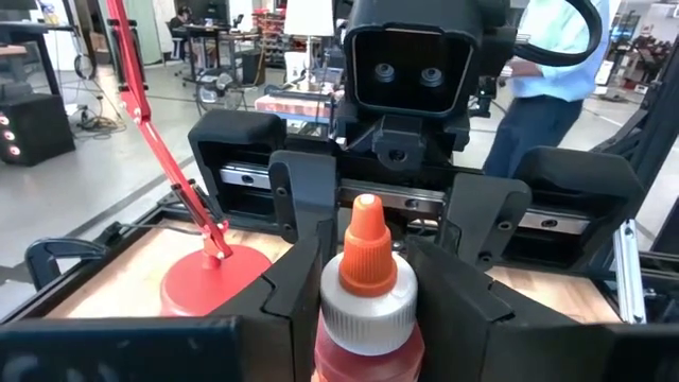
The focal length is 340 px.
Operator: Camera distance of the surface at (37, 23)? Round it.
Robot: The camera is separated from the surface at (37, 23) by 3.16 metres.
Operator: Please tell me whether the surface at (39, 222) or the surface at (59, 253) is farther from the camera.
Robot: Between the surface at (39, 222) and the surface at (59, 253), the greater distance from the camera belongs to the surface at (39, 222).
Operator: Report the point-to-point distance between the surface at (299, 175) and the surface at (59, 253). Round it.
Robot: Taking depth into account, the surface at (299, 175) and the surface at (59, 253) are 0.51 metres apart.
Operator: Which would the camera see as farther away: the surface at (45, 262) or the surface at (47, 222)?
Robot: Between the surface at (45, 262) and the surface at (47, 222), the greater distance from the camera belongs to the surface at (47, 222).
